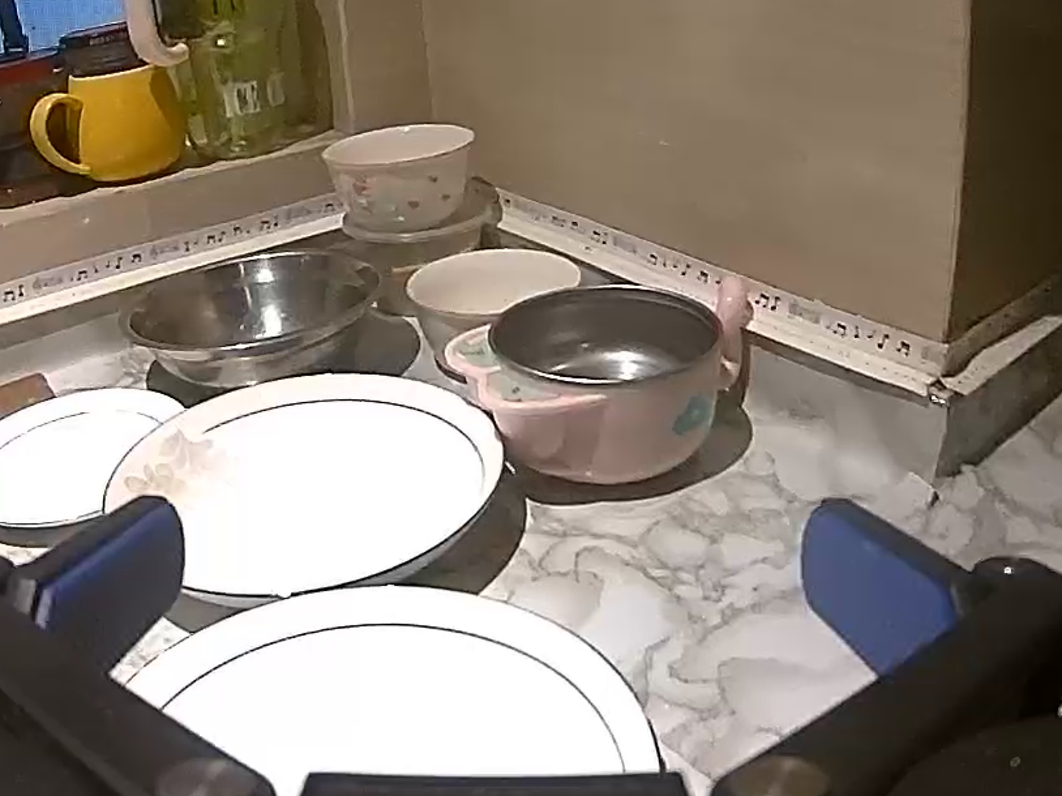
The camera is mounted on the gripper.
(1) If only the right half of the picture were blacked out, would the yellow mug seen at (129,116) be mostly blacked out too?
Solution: no
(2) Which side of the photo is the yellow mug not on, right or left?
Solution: right
